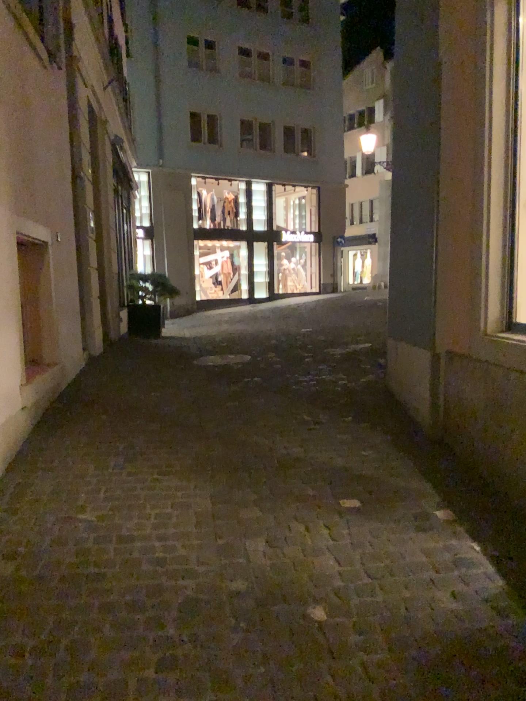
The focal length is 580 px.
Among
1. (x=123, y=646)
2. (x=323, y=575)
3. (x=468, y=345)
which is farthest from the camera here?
(x=468, y=345)

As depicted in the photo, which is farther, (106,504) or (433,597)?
(106,504)

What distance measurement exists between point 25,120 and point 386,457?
3405 mm

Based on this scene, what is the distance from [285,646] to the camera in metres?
2.04

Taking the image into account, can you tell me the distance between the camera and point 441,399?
12.7ft

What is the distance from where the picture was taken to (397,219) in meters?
4.60

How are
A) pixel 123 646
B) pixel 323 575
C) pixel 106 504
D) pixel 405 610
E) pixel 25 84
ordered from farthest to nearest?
pixel 25 84 > pixel 106 504 > pixel 323 575 > pixel 405 610 > pixel 123 646

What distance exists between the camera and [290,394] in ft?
16.4

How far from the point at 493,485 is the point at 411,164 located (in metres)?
2.45

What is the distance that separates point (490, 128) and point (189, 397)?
3054 mm

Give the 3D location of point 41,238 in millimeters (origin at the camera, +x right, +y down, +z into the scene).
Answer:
(-1676, -794, 4406)

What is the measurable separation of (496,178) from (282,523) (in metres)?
2.22

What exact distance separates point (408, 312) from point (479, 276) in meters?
1.18

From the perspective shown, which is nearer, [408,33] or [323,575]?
[323,575]

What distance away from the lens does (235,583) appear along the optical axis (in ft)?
7.90

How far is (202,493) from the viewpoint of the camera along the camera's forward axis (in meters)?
3.22

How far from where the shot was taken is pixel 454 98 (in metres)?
3.66

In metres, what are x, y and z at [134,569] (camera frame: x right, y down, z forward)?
(-0.55, 0.97, 2.48)

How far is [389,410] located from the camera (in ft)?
14.8

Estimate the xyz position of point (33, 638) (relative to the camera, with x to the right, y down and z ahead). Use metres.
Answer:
(-0.81, 1.04, 2.05)

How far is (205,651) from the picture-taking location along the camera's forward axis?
201 cm

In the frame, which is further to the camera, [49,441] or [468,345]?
[49,441]

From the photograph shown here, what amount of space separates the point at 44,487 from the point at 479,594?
89.4 inches
